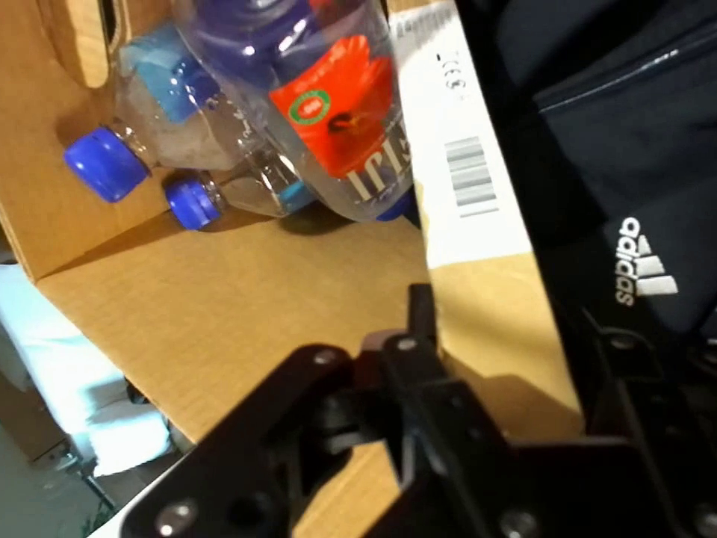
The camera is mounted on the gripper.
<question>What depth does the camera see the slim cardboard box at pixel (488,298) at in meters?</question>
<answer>0.141 m</answer>
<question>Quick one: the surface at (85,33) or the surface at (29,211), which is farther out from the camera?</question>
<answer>The surface at (29,211)</answer>
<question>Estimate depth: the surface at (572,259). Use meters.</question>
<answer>0.202 m</answer>
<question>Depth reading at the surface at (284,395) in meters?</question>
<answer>0.107 m</answer>
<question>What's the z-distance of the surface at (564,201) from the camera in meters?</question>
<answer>0.197 m</answer>
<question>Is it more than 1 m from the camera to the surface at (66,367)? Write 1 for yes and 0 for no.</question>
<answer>1</answer>
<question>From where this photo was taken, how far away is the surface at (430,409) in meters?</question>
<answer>0.095 m</answer>
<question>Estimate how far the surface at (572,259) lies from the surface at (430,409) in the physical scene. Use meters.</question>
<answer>0.130 m</answer>
